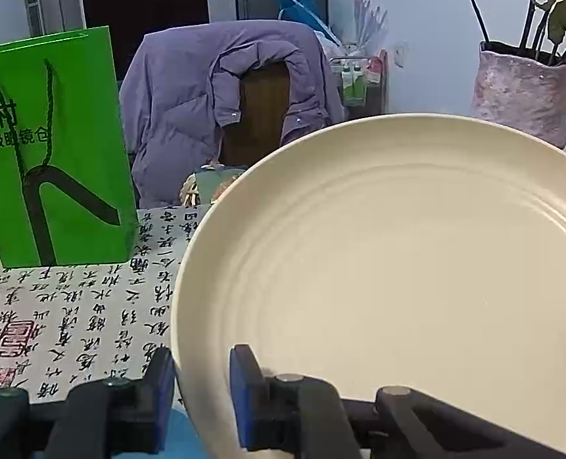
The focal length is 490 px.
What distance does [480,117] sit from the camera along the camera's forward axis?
55.8cm

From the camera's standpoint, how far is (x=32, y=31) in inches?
120.11

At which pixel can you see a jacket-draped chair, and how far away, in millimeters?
[226,97], 1158 millimeters

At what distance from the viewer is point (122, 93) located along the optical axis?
1.146 meters

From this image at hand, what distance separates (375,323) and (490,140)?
0.345 feet

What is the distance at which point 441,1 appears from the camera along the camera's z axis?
1417 mm

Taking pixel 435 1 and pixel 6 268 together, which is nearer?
pixel 6 268

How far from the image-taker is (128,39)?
4.350 meters

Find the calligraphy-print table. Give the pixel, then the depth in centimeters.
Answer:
(48,327), 46.7 centimeters

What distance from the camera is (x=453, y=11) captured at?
53.41 inches

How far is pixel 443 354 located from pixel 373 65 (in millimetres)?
1979

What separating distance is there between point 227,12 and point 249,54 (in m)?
3.655

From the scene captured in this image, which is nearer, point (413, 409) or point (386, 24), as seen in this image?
point (413, 409)

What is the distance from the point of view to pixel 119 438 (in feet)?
0.299

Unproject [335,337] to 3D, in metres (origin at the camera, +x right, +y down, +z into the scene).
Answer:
(0.020, 0.040, 0.182)

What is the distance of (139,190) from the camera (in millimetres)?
1206

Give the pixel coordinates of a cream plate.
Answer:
(423, 273)

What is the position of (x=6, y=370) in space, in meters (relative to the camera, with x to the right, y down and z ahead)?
(-0.264, 0.138, 0.409)

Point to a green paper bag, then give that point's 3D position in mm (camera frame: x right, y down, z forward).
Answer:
[48,150], at (-244, -86, 472)

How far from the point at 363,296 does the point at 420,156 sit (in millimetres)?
77

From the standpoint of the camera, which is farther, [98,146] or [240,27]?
[240,27]
